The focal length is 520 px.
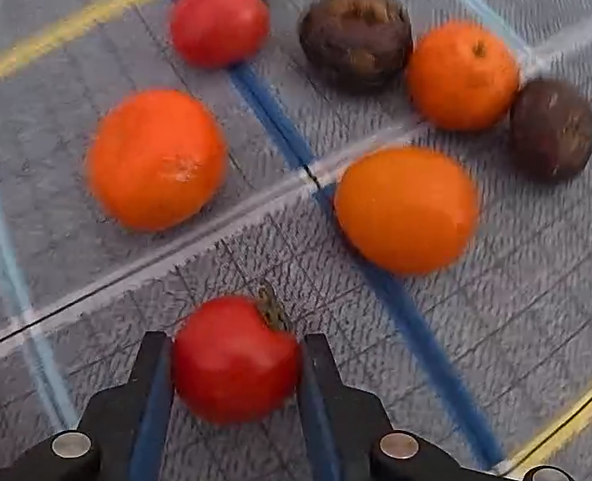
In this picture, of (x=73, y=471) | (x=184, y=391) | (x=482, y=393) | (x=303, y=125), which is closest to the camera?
(x=73, y=471)

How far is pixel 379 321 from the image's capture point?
14.8 cm

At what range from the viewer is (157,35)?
0.182 m

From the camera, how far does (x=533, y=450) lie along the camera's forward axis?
5.29 inches

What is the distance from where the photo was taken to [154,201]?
0.133 metres

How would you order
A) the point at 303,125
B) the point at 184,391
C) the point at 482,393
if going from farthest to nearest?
the point at 303,125 → the point at 482,393 → the point at 184,391

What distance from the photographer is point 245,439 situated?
0.136 m

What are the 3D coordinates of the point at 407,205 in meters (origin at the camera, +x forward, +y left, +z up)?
(0.129, -0.029, 0.009)

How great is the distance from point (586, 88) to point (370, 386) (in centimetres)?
14.4

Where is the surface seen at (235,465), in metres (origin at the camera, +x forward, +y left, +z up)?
(0.133, 0.016, -0.063)

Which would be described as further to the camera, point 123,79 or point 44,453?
point 123,79

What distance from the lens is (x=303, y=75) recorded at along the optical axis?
17.6cm

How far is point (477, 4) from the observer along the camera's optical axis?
7.49 inches

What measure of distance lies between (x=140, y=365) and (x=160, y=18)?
14.3 cm

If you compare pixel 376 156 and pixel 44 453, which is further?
pixel 376 156

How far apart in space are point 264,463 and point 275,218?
7.3 centimetres

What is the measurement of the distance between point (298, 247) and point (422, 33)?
3.90 inches

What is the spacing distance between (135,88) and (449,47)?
11.0 cm

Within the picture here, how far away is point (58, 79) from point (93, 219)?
0.209ft

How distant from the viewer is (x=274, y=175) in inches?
6.39

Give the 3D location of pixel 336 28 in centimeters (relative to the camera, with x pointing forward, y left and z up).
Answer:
(15.5, -1.4, 6.8)

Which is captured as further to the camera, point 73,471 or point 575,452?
point 575,452

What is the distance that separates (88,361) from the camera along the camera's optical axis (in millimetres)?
142
